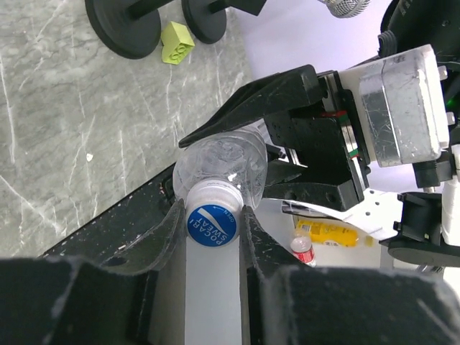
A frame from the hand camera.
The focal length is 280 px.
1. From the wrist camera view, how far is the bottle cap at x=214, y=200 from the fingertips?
roughly 1.1 cm
